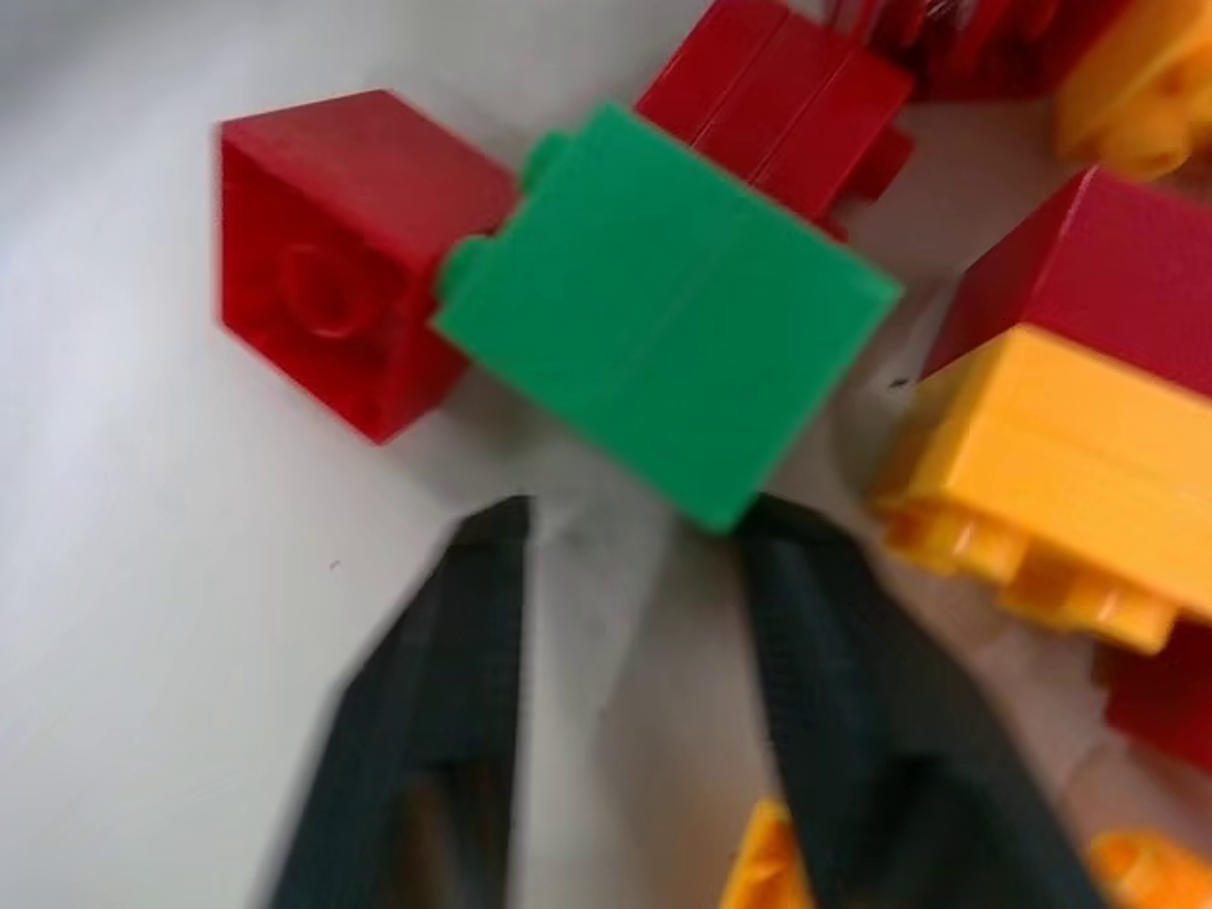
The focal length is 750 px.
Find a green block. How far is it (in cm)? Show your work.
Position in the image: (650, 298)
Opposite edges: (523, 204), (813, 414)
Apparent span = √((813 − 523)² + (414 − 204)²) = 358 px
Physical span ≈ 3.7 cm
Distance from the camera = focal length × physical span / apparent span = 750 × 3.7 / 358 = 7.8 cm
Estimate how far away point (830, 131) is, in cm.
8.9
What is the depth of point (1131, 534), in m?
0.071
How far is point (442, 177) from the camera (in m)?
0.094
